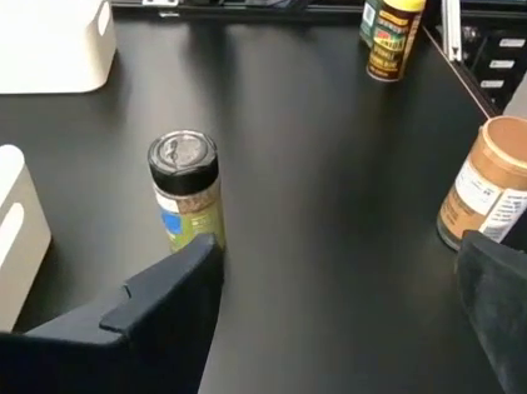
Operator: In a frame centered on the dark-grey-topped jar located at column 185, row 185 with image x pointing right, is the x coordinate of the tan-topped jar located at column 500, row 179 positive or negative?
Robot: positive
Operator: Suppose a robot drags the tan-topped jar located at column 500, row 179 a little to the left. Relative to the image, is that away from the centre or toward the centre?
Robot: toward the centre
